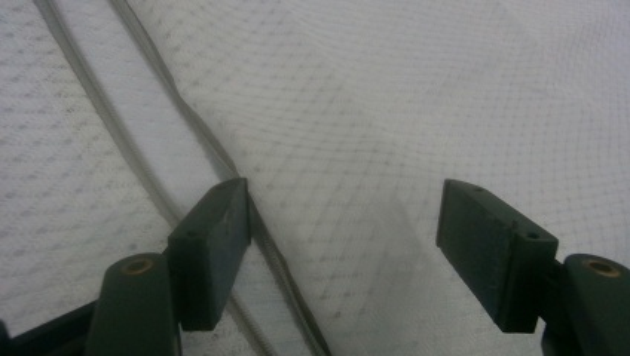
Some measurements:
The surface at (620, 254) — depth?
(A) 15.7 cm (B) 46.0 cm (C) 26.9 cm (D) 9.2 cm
(A)
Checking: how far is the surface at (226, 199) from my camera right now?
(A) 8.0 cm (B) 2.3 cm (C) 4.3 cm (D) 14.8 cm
(A)
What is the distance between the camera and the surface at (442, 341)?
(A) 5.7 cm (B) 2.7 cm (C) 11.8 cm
(C)
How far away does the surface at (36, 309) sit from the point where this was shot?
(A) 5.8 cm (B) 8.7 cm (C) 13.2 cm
(B)
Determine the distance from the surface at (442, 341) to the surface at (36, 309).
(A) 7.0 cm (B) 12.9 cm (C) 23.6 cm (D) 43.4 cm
(B)
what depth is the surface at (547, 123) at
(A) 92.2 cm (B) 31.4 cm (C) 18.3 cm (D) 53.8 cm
(C)
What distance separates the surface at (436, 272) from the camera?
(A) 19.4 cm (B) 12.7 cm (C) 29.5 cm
(B)
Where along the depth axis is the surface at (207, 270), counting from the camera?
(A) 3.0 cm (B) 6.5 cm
(B)
